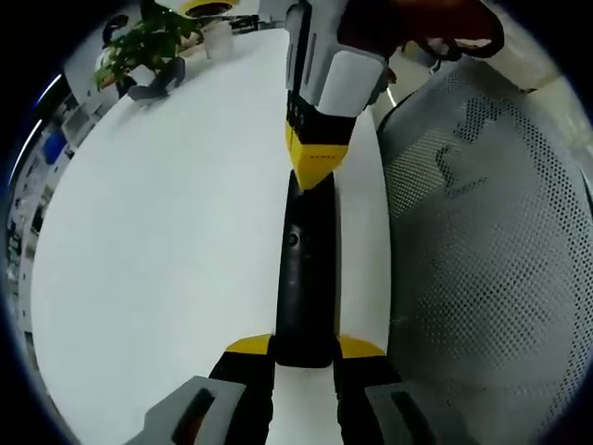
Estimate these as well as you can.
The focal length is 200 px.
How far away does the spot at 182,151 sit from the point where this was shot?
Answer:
19.5 centimetres
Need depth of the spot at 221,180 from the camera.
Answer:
17.5 centimetres
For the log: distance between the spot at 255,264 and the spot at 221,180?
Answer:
9.4 centimetres
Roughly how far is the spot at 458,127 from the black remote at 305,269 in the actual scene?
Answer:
17.3 centimetres
